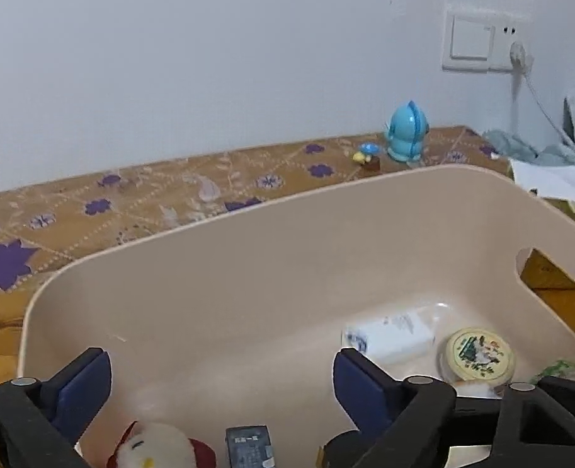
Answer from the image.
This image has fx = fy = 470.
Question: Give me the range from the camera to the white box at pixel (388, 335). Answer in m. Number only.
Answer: 0.316

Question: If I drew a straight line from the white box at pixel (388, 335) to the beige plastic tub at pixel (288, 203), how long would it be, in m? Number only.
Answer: 0.126

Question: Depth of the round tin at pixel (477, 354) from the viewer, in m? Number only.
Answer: 0.291

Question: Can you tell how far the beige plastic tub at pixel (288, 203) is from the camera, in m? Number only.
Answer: 0.259

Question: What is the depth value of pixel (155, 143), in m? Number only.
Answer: 0.535

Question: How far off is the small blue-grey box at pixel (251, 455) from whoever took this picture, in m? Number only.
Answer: 0.231

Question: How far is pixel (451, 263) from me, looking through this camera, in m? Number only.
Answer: 0.331

